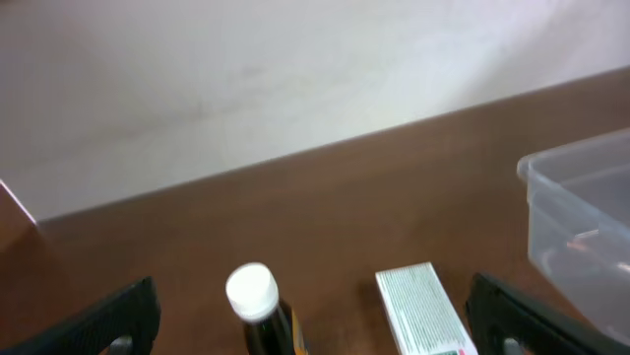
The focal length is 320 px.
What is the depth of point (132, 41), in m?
0.535
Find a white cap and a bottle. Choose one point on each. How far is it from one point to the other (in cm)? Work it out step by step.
White cap: pixel (250, 285), depth ≈ 17.4 cm
Bottle: pixel (266, 314), depth ≈ 17.7 cm
Difference in the image plane ≈ 1.9 cm
Depth difference = 17.7 - 17.4 = 0.3 cm
Distance = sqrt(difference in the image plane^2 + depth difference^2) = sqrt(1.9^2 + 0.3^2) = 1.9 cm
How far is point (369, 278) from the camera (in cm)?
32.6
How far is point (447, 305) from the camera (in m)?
0.250
